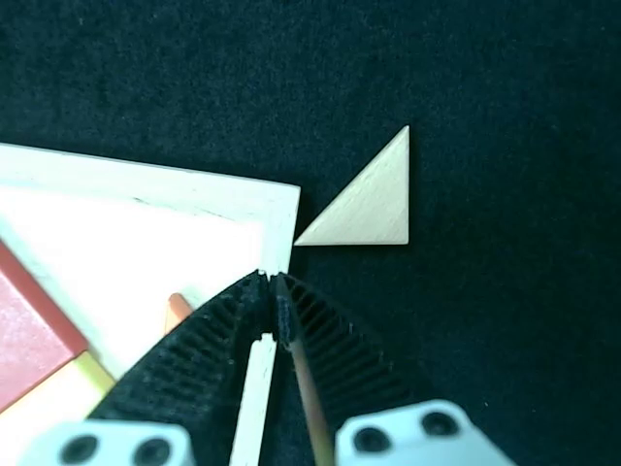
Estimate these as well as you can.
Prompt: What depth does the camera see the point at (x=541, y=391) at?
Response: Maybe 0.147 m.

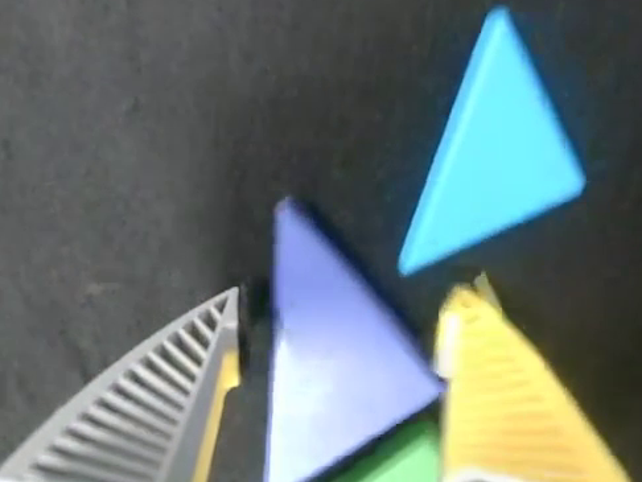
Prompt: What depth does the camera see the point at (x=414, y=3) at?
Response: Maybe 0.108 m.

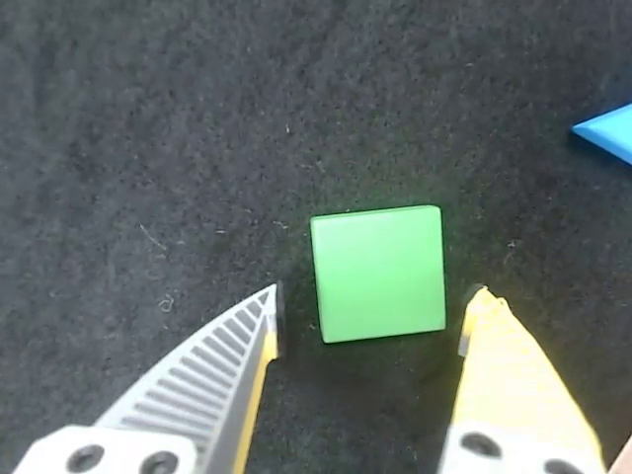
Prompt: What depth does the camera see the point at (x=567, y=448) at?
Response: Maybe 0.072 m.

